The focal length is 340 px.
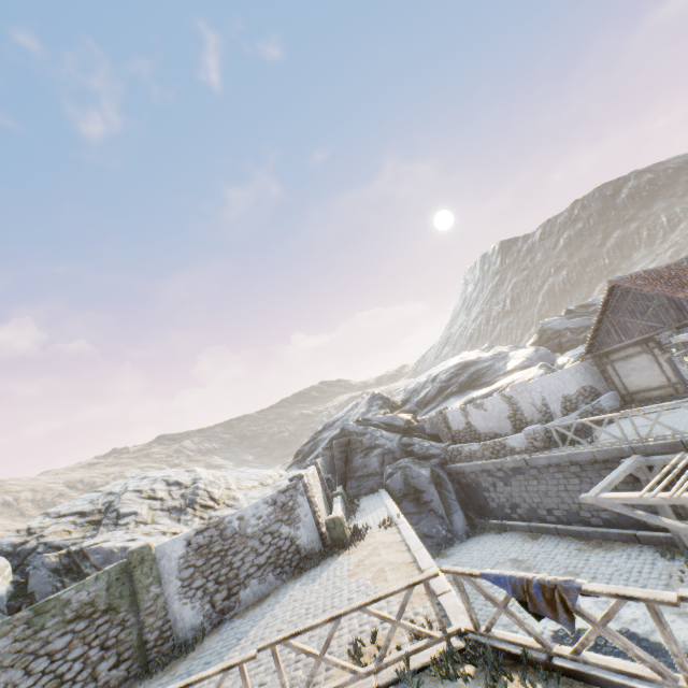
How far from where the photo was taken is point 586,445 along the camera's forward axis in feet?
44.4

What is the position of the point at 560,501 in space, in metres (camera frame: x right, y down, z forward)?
(9.33, 6.78, 14.82)

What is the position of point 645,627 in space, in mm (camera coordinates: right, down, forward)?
(7821, 7347, 8922)

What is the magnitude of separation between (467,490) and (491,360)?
659 inches

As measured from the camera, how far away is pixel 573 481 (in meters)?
14.3

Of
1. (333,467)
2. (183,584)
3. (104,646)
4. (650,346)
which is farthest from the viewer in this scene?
(333,467)

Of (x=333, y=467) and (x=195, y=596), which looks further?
(x=333, y=467)

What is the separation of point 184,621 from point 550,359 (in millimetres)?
31215

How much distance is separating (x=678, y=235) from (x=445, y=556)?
94148mm

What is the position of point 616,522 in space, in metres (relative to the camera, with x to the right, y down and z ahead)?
(10.26, 6.74, 12.95)

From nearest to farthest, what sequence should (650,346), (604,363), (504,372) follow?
(650,346)
(604,363)
(504,372)

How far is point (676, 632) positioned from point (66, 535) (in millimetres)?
22401

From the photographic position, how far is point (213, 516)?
17.6 meters

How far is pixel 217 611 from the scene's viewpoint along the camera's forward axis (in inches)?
438

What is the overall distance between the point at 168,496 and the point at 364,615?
610 inches

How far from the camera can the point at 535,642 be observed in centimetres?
518

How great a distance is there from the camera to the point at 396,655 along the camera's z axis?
6016mm

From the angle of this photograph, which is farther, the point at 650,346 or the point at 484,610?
the point at 650,346

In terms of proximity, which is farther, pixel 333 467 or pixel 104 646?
pixel 333 467

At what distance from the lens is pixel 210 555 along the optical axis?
11.6 m

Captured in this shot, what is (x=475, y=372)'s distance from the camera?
3206 cm

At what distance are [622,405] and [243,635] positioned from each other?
19.2 metres

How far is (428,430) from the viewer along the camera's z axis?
79.6 feet
